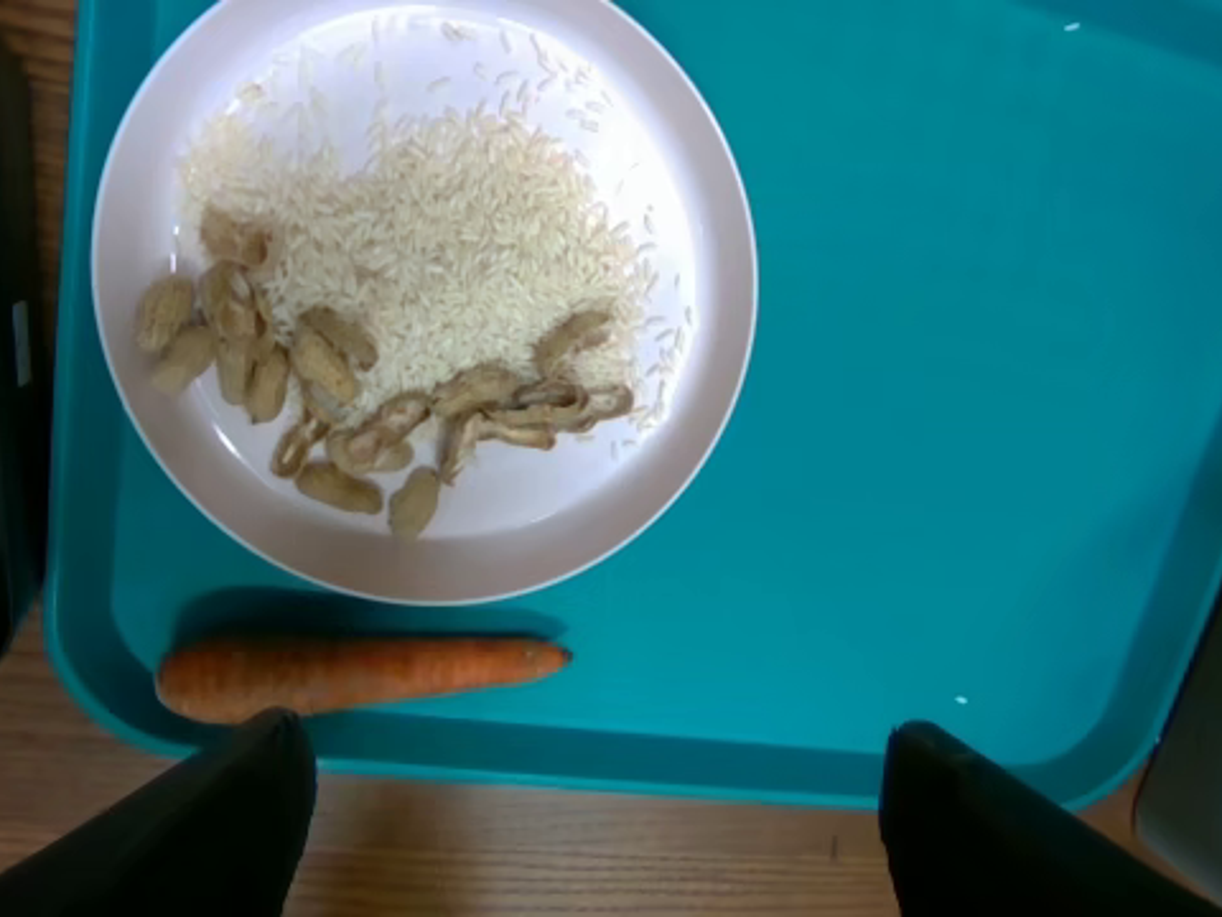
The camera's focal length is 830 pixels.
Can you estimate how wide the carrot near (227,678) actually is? About 0.8 in across.
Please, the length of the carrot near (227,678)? Around 4.6 in long.
